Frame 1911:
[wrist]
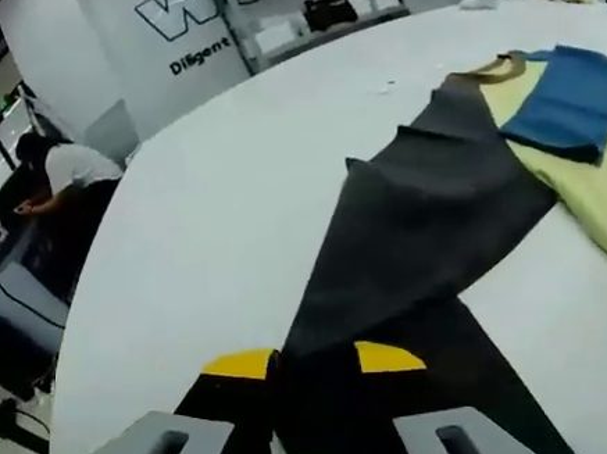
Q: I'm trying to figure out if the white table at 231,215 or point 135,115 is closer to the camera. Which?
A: white table at 231,215
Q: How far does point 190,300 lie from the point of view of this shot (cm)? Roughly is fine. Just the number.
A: 19
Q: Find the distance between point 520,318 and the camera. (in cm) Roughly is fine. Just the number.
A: 10
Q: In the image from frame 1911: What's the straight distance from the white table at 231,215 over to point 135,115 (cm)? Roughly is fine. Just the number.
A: 233
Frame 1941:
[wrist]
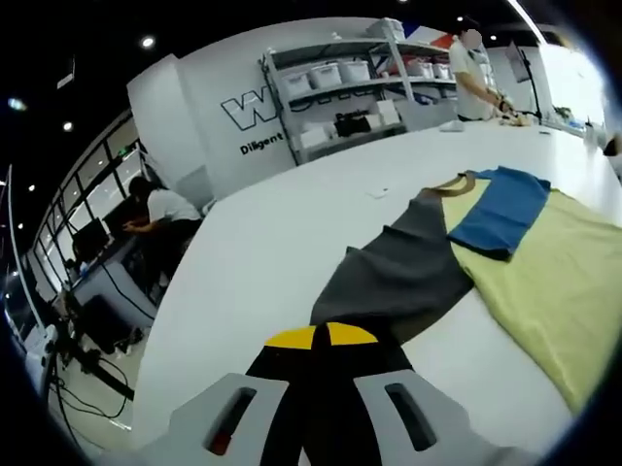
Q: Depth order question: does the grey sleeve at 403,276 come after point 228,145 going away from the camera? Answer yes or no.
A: No.
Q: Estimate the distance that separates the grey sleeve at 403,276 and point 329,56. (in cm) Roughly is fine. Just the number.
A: 288
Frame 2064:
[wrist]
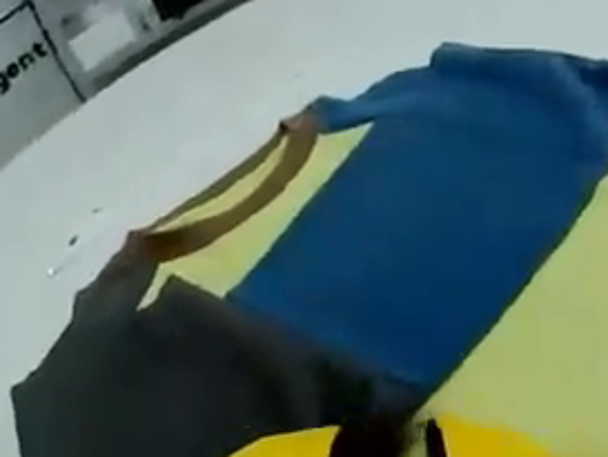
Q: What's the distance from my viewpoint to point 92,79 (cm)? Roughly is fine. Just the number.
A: 169
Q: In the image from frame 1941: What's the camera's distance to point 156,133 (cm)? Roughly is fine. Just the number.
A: 154
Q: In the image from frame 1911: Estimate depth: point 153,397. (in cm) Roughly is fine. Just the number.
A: 14
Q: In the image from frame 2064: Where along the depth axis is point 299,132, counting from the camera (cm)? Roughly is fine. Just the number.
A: 28
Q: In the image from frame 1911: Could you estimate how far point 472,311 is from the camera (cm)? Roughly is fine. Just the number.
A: 11
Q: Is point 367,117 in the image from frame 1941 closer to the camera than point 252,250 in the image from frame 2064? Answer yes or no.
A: No.
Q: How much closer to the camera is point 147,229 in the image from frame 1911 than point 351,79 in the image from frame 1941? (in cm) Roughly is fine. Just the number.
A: 136
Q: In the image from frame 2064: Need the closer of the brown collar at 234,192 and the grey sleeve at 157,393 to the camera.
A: grey sleeve
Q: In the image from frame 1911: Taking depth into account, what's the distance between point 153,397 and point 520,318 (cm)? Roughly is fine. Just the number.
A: 20
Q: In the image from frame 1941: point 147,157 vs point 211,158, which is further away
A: point 211,158
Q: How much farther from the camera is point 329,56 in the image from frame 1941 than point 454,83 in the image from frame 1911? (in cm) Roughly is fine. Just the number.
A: 165
